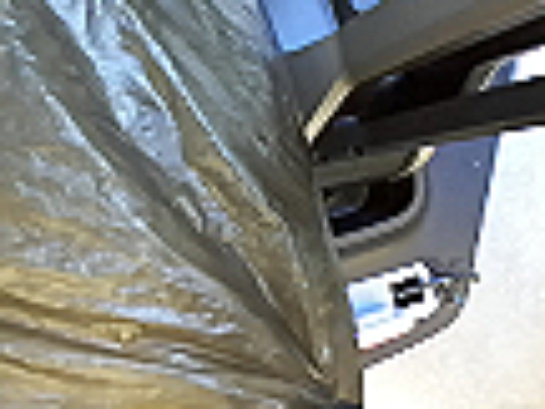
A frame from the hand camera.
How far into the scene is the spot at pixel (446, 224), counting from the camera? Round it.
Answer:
Roughly 21 in
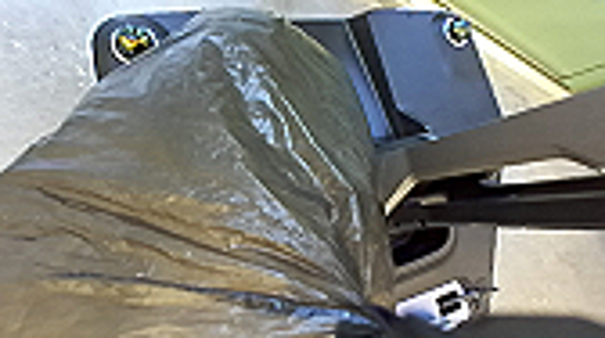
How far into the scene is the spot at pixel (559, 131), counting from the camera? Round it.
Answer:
Roughly 7 in
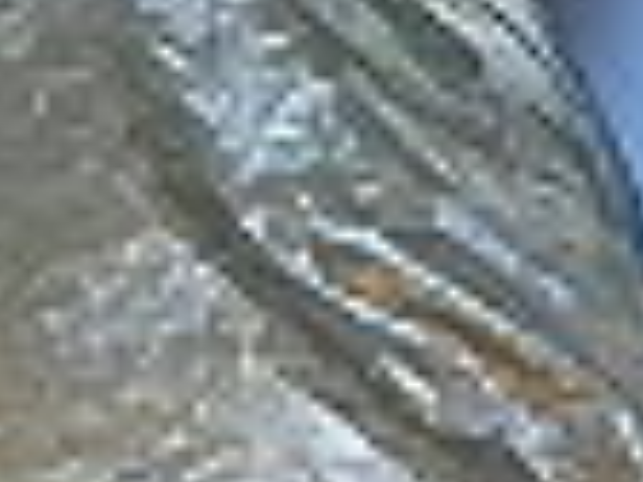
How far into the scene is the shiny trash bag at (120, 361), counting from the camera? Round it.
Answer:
Roughly 6 in
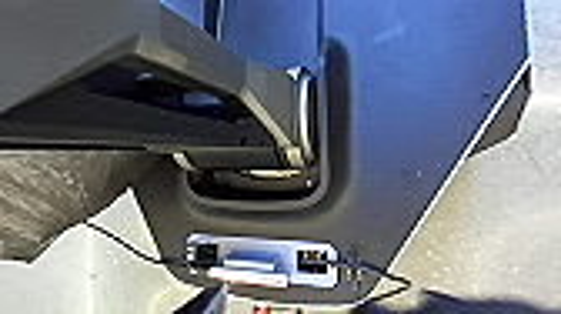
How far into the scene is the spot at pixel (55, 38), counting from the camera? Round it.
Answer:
Roughly 4 in
